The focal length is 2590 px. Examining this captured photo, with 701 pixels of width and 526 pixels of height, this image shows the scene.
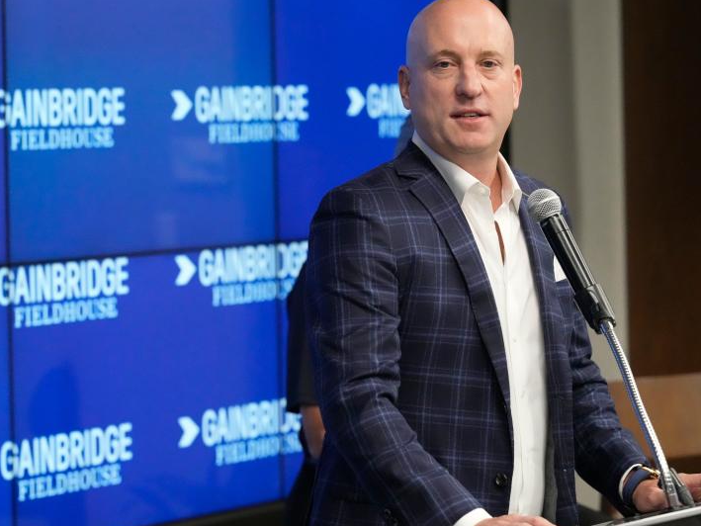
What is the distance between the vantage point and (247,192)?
21.0 feet

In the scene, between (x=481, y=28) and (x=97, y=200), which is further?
(x=97, y=200)

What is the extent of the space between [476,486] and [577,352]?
429 mm

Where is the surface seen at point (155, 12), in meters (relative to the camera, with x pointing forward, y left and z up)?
(6.04, 0.45, 0.58)

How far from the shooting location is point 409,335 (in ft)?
11.7

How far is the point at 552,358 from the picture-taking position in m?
3.74

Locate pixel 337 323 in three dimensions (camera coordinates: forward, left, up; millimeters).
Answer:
(3474, 17, -81)

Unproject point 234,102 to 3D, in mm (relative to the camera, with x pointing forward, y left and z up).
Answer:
(6339, 283, 393)

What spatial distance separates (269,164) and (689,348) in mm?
2358

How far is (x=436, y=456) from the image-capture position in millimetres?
3610

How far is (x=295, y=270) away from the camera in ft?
21.7

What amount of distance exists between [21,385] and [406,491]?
2517mm

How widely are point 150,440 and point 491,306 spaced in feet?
8.45

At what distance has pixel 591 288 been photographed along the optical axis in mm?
3287

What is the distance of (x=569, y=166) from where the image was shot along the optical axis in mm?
8077

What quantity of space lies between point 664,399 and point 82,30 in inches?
90.9

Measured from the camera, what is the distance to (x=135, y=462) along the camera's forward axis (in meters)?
6.04

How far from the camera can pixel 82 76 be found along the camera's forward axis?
583 centimetres

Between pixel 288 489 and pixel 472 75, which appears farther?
pixel 288 489

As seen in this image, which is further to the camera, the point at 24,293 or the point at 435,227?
the point at 24,293

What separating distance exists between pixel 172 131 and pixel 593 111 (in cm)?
236
